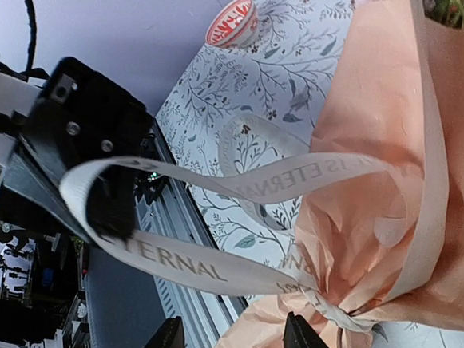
Question: Which way to the peach paper seen at column 383, row 105 from the tool tip, left or right?
Answer: right

Question: Which way to the red-and-white dish seen at column 238, row 27 from the tool tip, left or right?
Answer: right

Question: How far vertically does the red-and-white dish seen at column 238, row 27 sit from the gripper's forward line, in the gripper's own frame? Report lengths in centimeters. Positive means up.
Answer: 15.9

Question: In the end effector frame, what up/down move lines me up with the peach paper seen at column 383, row 105? Report lengths in centimeters. Count up as positive.
Answer: 7.1

Question: What's the z-distance of the peach paper seen at column 383, row 105 from the camera? Report lengths in centimeters.
Answer: 15.9

Question: How far ahead along the tool axis is the red-and-white dish seen at column 238, row 27 from the TCP? Report lengths in centimeters.
Answer: 38.9

